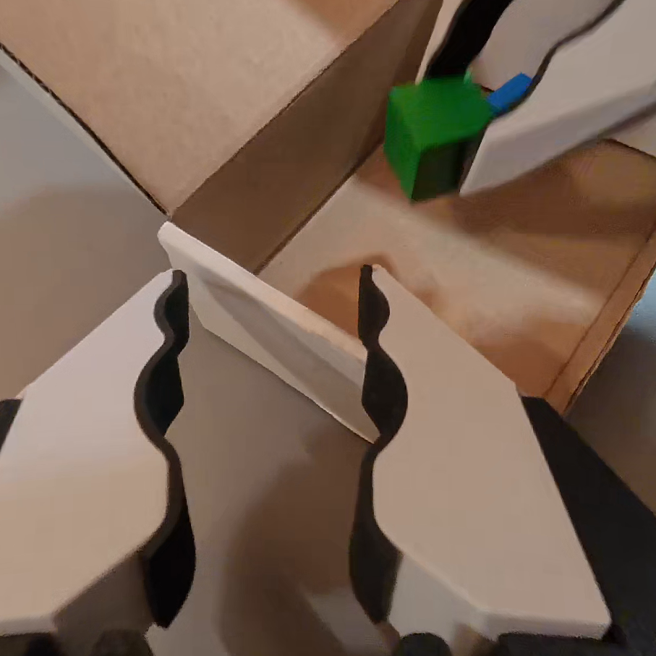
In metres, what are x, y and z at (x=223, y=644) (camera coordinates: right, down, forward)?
(-0.029, 0.084, 0.151)

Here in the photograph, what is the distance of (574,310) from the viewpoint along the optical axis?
196mm

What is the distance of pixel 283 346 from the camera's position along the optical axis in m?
0.15

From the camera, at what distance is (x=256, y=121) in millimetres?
170

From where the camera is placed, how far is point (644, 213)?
8.41 inches

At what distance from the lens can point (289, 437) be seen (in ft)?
0.59

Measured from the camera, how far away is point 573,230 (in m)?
0.21

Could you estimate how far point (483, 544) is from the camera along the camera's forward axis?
73mm

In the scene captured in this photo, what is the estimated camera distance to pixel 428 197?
18.4 centimetres

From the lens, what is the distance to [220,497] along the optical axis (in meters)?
0.17

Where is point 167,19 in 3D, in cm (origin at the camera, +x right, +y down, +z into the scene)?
(-4.7, -8.9, 16.6)

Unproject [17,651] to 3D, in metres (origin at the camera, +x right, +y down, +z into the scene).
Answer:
(-0.032, 0.033, 0.057)
